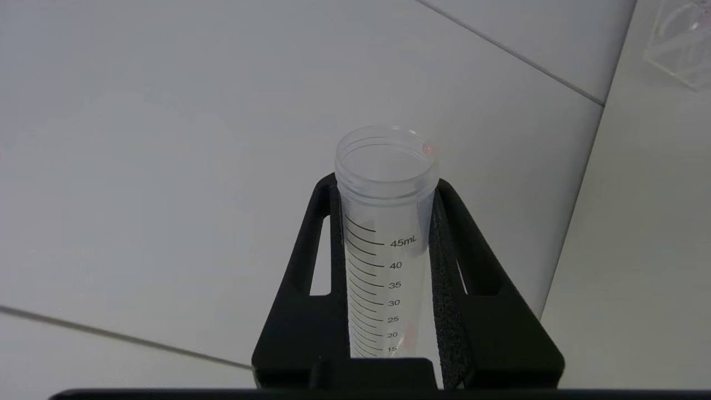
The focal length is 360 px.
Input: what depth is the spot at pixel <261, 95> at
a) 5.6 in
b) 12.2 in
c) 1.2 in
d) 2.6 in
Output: b
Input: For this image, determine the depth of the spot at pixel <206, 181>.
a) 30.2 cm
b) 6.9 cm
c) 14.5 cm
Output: a
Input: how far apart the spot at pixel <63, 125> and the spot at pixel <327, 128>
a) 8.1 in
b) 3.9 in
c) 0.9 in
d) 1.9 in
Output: a
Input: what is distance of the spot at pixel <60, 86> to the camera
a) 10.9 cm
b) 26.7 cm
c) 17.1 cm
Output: b
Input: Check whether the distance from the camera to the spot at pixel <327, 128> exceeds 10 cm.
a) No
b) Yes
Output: b
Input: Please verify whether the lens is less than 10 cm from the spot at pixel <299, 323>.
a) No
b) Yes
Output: b
